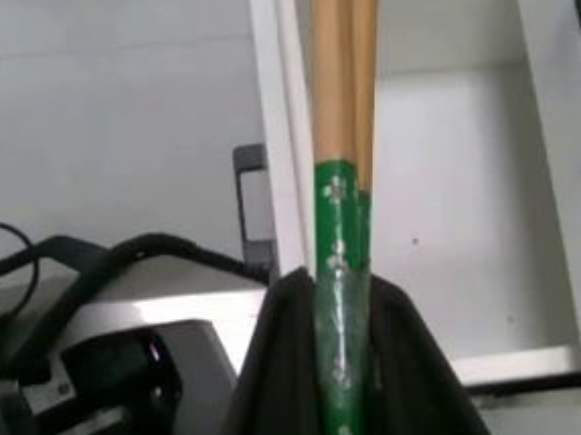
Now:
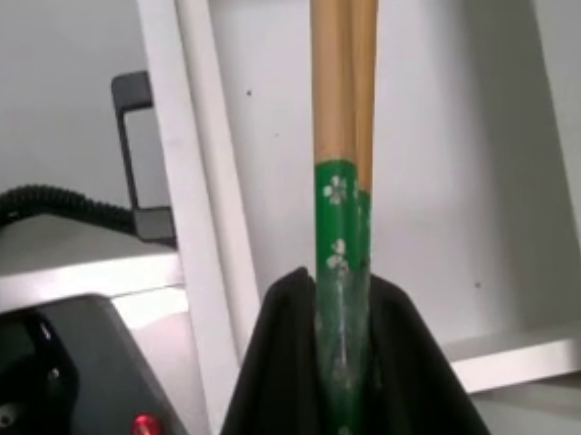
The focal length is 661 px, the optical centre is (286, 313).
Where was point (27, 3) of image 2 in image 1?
[160, 94]
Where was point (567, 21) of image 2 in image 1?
[555, 113]
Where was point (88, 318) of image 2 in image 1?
[192, 339]
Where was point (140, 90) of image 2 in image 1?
[254, 157]
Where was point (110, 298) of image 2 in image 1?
[212, 322]
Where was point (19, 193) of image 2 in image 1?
[145, 238]
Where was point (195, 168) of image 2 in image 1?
[289, 207]
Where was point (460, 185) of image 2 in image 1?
[498, 240]
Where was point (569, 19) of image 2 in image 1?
[557, 112]
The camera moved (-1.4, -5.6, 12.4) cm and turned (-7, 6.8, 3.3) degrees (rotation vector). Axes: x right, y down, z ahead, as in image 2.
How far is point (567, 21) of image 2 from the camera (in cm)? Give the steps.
Same point in image 1: (555, 113)
Lens distortion: small
Corrected for the turn = (555, 113) rotated by (7, -6.8, -3.3) degrees = (463, 18)
Disparity in x = 463 - 567 = -104 px
Pixels from centre = 463 - 286 = 177 px
Depth = (focal length · move right - pixels from centre · move ahead) / disparity = (661 · (-1.4) - 177 · 12.4) / (-104) = (-925.4 - 2194.8) / (-104) = -3120.2 / (-104) = 30.0 cm
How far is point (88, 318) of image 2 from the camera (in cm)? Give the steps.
Same point in image 1: (192, 339)
Lens distortion: small
Corrected for the turn = (192, 339) rotated by (7, -6.8, -3.3) degrees = (109, 266)
Disparity in y = 266 - 318 = -52 px
Pixels from centre = 266 - 313 = -47 px
Depth = (focal length · move down - pixels from centre · move ahead) / disparity = (661 · (-5.6) - (-47) · 12.4) / (-52) = (-3701.6 - (-582.8)) / (-52) = -3118.8 / (-52) = 60.0 cm
